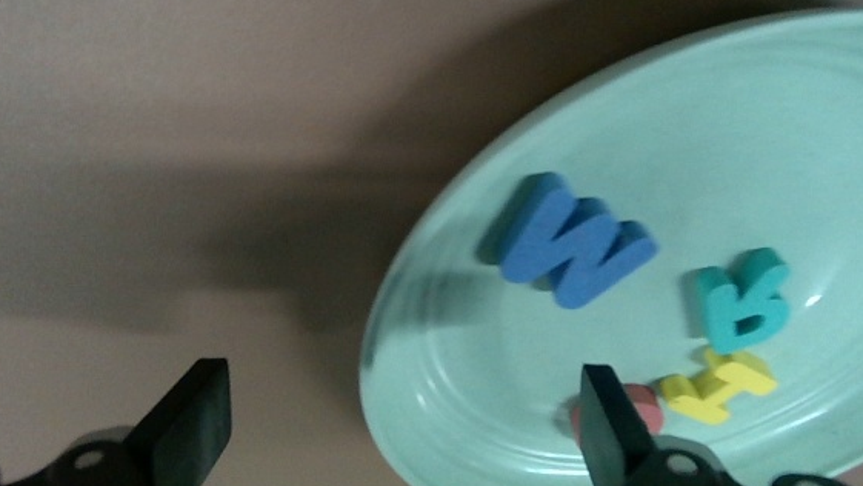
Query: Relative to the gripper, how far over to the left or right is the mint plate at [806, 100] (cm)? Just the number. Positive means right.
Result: +10.1
